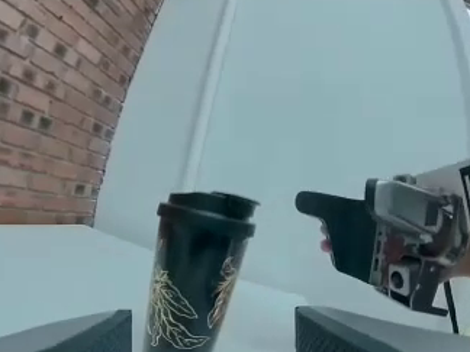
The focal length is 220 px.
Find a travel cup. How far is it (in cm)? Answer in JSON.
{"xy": [193, 304], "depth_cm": 15.9}
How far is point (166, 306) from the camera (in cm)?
16.2
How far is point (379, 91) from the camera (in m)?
0.531
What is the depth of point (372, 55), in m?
0.538
